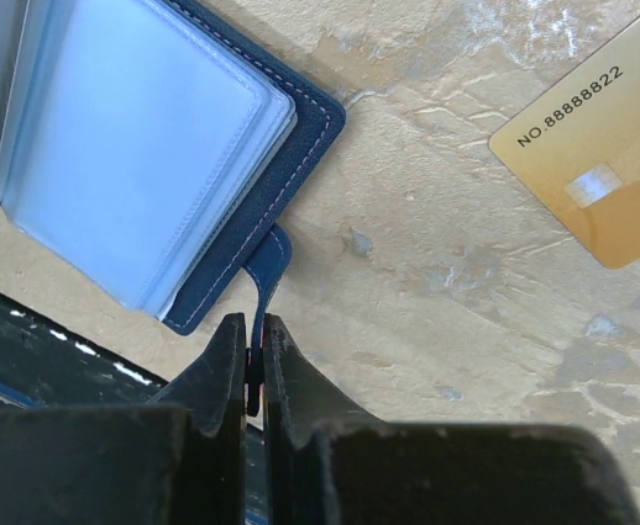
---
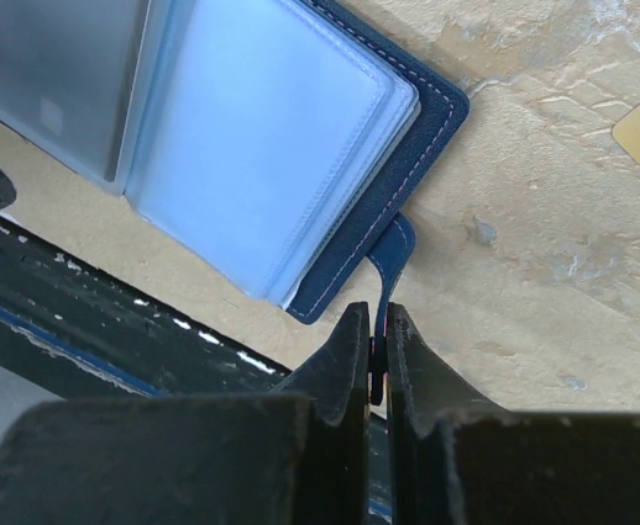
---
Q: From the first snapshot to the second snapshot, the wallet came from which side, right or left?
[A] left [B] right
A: [A]
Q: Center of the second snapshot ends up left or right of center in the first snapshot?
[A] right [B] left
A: [B]
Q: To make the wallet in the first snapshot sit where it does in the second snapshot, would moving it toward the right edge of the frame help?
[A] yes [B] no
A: [A]
